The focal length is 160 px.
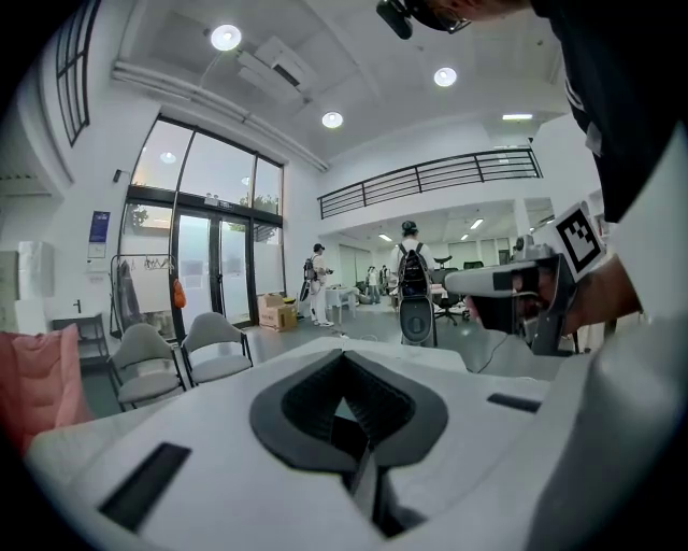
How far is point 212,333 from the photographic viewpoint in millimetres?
1089

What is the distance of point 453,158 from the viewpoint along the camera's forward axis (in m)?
2.997

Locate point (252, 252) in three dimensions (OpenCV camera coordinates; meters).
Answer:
(-2.053, -0.450, 3.339)

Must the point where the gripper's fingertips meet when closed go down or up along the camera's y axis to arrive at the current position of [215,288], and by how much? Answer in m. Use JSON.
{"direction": "down", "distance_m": 0.262}

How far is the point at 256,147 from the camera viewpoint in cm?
315.4

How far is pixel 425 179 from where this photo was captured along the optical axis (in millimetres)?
3417

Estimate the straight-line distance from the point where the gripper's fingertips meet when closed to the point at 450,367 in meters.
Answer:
0.484

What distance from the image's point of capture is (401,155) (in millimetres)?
3667

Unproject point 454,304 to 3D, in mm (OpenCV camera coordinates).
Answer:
(1973, 566, 2550)

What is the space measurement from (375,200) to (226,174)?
3657 millimetres

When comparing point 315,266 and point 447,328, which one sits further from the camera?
point 315,266

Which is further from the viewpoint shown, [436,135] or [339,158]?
[339,158]

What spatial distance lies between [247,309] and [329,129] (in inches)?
211.45

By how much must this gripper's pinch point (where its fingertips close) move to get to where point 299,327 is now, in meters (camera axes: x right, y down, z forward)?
(-0.941, 1.110, 3.134)

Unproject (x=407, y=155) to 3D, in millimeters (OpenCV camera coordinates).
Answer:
(1696, -3096, 3583)

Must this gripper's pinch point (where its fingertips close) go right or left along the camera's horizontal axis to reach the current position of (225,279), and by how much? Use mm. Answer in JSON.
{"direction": "left", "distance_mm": 2354}

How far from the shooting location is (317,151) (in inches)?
181.08

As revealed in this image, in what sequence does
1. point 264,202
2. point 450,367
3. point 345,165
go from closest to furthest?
point 450,367, point 264,202, point 345,165

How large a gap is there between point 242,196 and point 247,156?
1134mm

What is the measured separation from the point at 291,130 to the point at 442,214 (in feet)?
15.656

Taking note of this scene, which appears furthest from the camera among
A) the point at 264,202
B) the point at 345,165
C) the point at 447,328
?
the point at 345,165

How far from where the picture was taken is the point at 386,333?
271.0 centimetres

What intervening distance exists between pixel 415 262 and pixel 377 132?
4621 mm

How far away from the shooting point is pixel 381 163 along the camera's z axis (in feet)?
12.995

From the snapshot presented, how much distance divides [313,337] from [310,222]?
3.328 metres

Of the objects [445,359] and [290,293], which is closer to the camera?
[445,359]

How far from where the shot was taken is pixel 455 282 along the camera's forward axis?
0.568 feet
